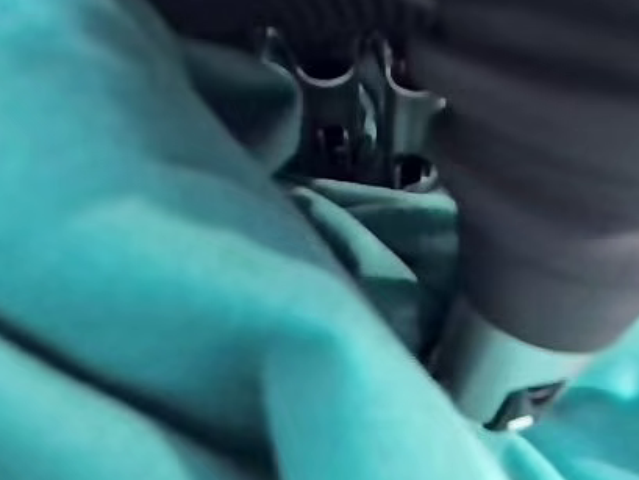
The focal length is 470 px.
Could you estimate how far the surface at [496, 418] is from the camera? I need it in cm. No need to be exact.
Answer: 9cm.
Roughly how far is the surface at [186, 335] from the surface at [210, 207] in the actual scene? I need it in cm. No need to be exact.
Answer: Around 2cm, point to point.
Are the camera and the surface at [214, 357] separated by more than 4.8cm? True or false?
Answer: true
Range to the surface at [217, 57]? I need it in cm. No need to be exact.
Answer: Somewhere near 10cm.
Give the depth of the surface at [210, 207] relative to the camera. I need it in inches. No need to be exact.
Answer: 3in.
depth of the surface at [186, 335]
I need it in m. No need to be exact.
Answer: Roughly 0.07m.
